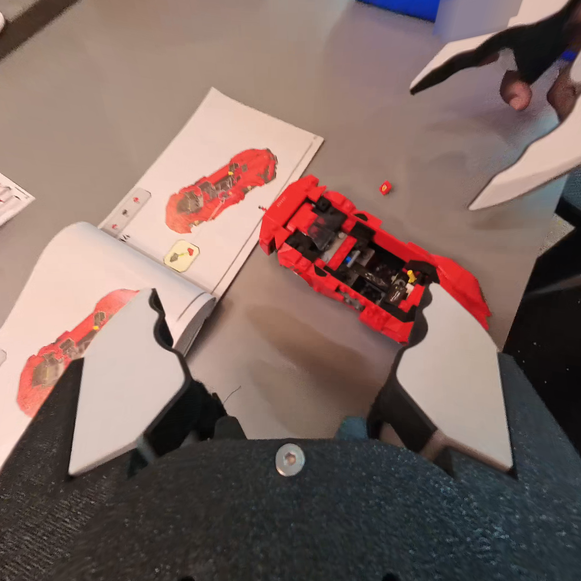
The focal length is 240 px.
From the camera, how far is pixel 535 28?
0.145 meters

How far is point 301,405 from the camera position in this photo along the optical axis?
168mm

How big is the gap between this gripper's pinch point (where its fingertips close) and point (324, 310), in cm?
5.5

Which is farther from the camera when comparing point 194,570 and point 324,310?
point 324,310

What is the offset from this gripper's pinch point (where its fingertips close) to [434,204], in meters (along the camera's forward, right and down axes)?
(0.065, 0.124, -0.065)

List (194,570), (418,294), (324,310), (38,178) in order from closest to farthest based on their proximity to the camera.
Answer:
(194,570) < (418,294) < (324,310) < (38,178)

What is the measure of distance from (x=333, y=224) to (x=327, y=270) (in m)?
0.032

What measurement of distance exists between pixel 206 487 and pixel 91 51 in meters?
0.425

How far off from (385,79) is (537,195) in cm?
18.1

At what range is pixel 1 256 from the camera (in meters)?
0.202

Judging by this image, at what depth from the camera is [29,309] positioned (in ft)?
0.586

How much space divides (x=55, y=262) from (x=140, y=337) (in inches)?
6.12

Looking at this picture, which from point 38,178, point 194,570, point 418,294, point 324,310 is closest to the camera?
point 194,570

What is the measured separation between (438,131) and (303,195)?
16.1cm

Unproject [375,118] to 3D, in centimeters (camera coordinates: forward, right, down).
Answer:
(23.6, 8.2, -16.7)

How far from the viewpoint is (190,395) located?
0.070m

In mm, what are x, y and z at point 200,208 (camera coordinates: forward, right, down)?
(212, -78, -71)

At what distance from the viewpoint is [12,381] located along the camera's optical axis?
171mm

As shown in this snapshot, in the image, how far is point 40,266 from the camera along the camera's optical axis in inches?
7.05

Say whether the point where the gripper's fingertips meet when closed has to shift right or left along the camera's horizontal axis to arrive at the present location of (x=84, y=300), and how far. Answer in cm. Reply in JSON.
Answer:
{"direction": "left", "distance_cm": 14.6}

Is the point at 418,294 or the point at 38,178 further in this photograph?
the point at 38,178

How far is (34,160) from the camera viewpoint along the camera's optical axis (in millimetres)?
228

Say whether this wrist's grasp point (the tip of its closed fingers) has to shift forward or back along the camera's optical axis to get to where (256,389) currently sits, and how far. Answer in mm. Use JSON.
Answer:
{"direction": "forward", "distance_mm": 27}

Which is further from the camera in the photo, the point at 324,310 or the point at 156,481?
the point at 324,310

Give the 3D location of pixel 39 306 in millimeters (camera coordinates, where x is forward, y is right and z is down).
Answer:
(178, -183, 12)

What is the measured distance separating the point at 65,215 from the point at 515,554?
0.308 meters

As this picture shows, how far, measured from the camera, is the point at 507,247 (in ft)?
0.645
